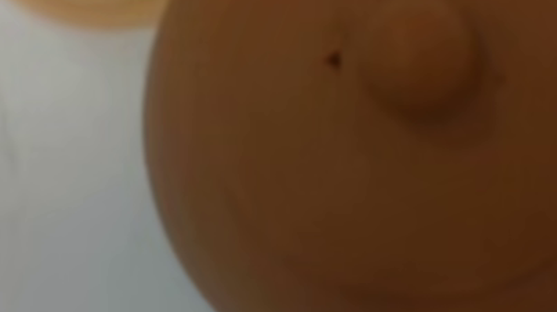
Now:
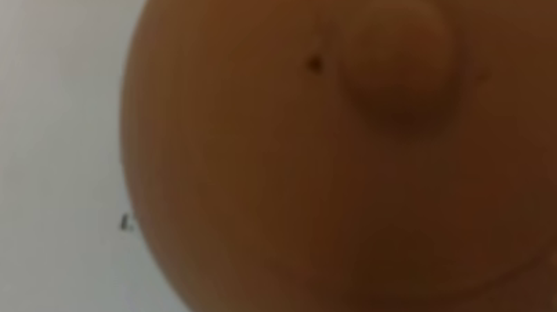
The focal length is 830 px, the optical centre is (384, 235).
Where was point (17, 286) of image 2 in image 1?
out of view
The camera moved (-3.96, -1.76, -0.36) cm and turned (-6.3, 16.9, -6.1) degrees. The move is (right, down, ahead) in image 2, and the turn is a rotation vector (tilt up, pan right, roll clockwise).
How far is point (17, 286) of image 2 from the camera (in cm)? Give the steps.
Same point in image 1: out of view, so can't triangulate
Depth ≈ 20.9 cm
